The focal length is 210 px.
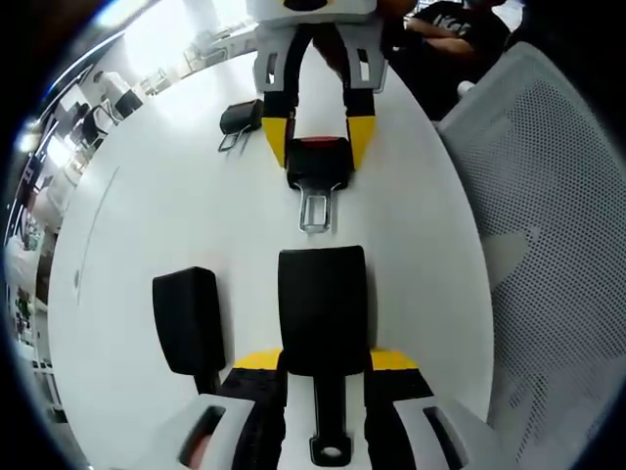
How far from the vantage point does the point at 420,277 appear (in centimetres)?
12.5

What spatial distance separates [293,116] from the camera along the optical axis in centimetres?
14.6

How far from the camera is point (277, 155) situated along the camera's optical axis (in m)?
0.157

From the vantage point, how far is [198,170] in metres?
0.168

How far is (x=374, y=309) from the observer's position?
120 millimetres

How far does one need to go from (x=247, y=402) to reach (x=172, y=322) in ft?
0.288

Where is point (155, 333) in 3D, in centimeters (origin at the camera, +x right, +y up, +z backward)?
(-13.7, -6.8, -11.8)

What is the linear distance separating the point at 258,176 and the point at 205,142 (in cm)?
10.2

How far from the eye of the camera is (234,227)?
0.471 ft

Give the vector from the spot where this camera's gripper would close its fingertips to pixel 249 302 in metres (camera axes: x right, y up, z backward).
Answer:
(-0.051, 0.025, -0.011)

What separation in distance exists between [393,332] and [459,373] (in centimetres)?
6.2

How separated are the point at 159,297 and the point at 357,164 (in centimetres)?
18.0

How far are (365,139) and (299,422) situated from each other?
0.207m

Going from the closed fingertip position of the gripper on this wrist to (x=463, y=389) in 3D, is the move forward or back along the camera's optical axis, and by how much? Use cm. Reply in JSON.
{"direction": "back", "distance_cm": 2.0}

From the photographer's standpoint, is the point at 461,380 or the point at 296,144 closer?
the point at 461,380

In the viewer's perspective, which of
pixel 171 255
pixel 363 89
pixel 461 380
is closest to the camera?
pixel 461 380

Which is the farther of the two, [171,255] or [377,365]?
[171,255]

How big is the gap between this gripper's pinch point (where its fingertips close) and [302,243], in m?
0.069

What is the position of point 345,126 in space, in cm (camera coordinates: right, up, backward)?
(2.2, 11.8, -17.4)

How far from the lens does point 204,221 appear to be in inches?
5.80

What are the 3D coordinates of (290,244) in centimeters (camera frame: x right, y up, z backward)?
(-2.2, 0.4, -13.7)

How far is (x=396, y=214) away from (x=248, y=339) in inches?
5.14

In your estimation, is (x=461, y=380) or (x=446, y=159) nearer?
(x=461, y=380)

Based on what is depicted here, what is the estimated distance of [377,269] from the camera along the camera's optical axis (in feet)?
0.422

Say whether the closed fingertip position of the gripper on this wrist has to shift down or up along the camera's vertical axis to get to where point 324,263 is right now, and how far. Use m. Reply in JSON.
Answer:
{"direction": "up", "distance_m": 0.051}

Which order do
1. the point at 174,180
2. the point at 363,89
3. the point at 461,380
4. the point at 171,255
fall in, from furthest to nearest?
the point at 174,180
the point at 171,255
the point at 363,89
the point at 461,380

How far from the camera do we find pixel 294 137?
17.3cm
